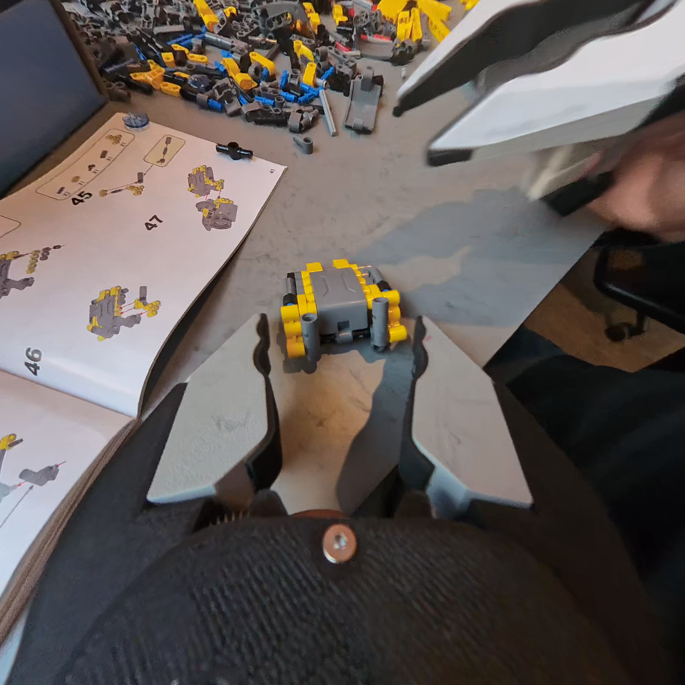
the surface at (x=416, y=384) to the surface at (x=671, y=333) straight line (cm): 146.0
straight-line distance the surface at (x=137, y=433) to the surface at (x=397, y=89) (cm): 31.8
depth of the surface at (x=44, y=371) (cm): 13.1
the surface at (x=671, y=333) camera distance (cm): 101.0
